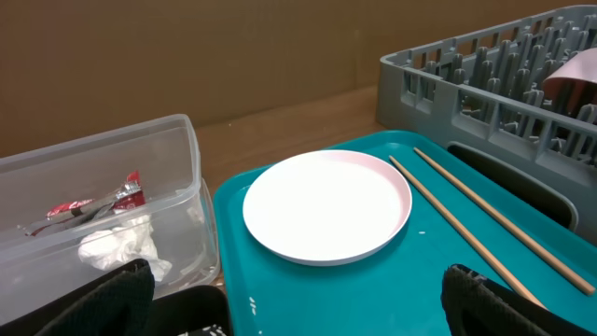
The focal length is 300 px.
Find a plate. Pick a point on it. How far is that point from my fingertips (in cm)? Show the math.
Where the fingertips would meet: at (296, 276), depth ≈ 9.5 cm
Plate: at (328, 203), depth ≈ 34.7 cm
Forward = object depth - fingertip depth = 34.7 - 9.5 = 25.2 cm
Right of the fingertips ≈ 3.4 cm
Down from the fingertips ≈ 0.6 cm
Total distance = sqrt(forward^2 + right^2 + down^2) = sqrt(25.2^2 + 3.4^2 + 0.6^2) = 25.4 cm
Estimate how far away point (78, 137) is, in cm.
54.1
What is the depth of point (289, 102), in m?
0.63
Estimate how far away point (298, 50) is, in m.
0.58
